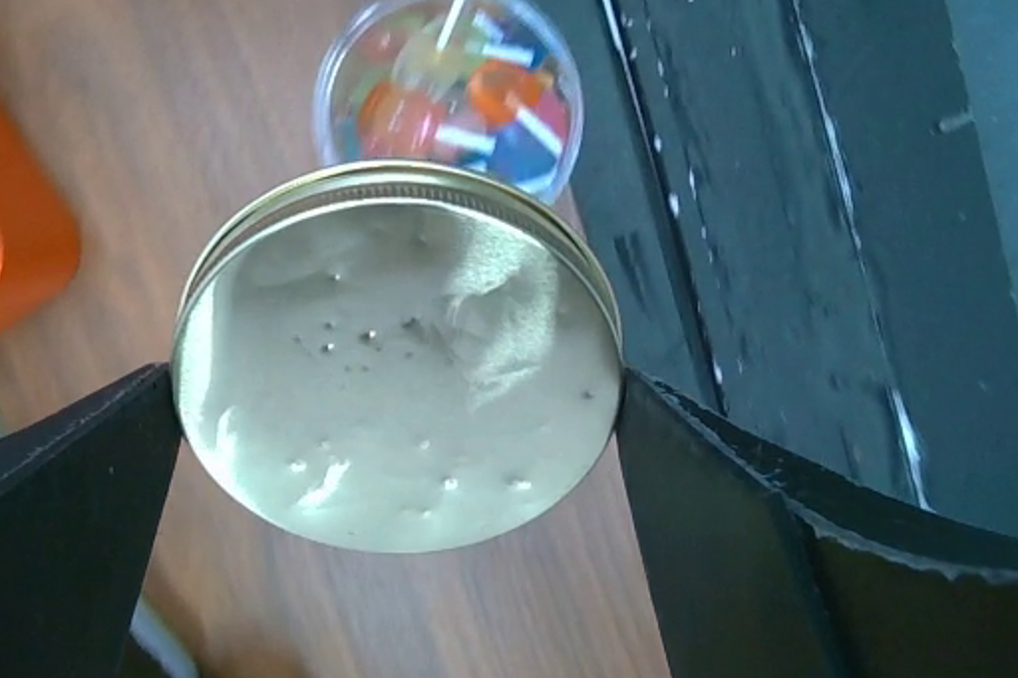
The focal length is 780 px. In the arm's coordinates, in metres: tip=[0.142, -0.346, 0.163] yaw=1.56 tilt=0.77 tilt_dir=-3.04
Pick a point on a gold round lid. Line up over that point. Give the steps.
Gold round lid: pixel (398, 352)
Spot straight below the gripper: (397, 382)
Offset right in the picture ≈ 0.003 m
Offset up in the picture ≈ 0.010 m
Picture right, in the arm's axes = (cos(yaw), sin(yaw)) = (cos(1.56), sin(1.56)) = (0.011, 1.000)
Picture up, in the arm's axes = (-sin(yaw), cos(yaw)) = (-1.000, 0.011)
Move = offset right · picture right + offset up · picture up = 0.003 · (0.011, 1.000) + 0.010 · (-1.000, 0.011) = (-0.010, 0.003) m
Target = tip + move = (0.142, -0.346) + (-0.010, 0.003) = (0.132, -0.343) m
Distance to move = √((-0.010)² + 0.003²) = 0.010 m
Lined up already (within 0.02 m)? 0.010 < 0.02, so yes
